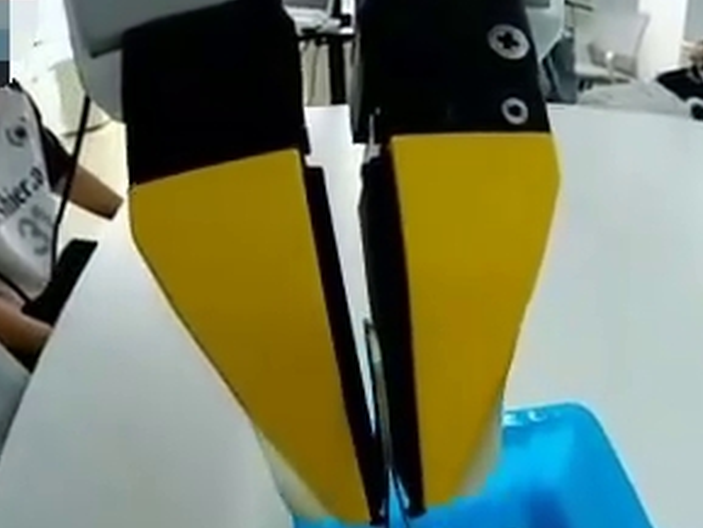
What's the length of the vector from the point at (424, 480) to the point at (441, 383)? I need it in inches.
0.5 in

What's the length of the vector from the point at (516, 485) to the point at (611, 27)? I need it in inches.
147.8 in

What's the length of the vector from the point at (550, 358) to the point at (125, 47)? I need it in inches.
11.2 in

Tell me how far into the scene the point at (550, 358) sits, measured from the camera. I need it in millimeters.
286 mm

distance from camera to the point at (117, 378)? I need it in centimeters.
29.6 cm

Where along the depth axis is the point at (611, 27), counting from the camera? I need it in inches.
119.1 in

